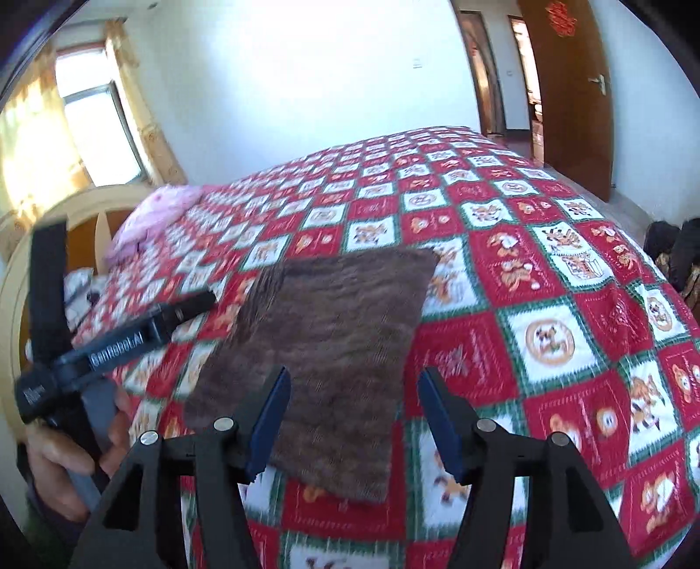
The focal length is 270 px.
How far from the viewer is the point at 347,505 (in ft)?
0.496

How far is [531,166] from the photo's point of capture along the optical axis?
497mm

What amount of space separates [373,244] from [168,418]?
37.0 centimetres

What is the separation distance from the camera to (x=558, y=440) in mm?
57

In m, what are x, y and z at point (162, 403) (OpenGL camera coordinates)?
(-0.245, -0.131, -0.263)

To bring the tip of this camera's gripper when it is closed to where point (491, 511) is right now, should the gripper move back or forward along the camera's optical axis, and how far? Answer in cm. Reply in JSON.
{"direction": "back", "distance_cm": 8.8}

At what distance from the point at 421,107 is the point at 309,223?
1.921 m

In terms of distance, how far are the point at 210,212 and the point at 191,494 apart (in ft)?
3.372

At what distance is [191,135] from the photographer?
5.781ft

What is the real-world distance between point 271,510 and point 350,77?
2349 millimetres

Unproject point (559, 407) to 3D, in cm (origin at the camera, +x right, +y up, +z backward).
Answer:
(15.9, -8.2, -15.0)

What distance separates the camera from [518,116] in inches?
104.43

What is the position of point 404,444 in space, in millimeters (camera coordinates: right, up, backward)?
(38, -106, -177)

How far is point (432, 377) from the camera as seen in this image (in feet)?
0.337

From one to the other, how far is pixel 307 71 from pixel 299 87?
0.520 ft

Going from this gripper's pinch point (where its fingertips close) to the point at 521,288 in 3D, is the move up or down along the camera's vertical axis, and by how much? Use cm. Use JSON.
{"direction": "up", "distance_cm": 5.1}

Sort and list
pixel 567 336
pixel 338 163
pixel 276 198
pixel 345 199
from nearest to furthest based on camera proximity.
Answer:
pixel 567 336 → pixel 345 199 → pixel 276 198 → pixel 338 163

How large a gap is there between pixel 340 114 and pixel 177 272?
6.136 feet

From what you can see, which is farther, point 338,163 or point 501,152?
point 338,163

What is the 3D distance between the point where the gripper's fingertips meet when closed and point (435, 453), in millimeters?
101

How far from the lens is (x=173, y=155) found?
1.506m

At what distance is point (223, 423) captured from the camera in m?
0.073

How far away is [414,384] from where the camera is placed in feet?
0.698

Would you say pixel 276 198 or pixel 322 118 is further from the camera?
pixel 322 118

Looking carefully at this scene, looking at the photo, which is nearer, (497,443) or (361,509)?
(497,443)

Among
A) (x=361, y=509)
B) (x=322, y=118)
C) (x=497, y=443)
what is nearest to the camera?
(x=497, y=443)

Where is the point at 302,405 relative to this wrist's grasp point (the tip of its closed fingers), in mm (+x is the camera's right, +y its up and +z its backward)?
(-44, -50, -81)
